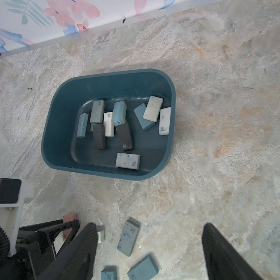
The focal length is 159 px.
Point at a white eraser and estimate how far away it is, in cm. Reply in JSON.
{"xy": [128, 161], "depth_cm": 28.7}
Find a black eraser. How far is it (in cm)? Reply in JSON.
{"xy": [124, 136], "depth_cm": 29.1}
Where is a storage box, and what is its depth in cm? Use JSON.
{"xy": [57, 146], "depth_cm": 31.4}
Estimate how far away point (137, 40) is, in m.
0.361
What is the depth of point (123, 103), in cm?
30.4
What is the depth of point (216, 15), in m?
0.311
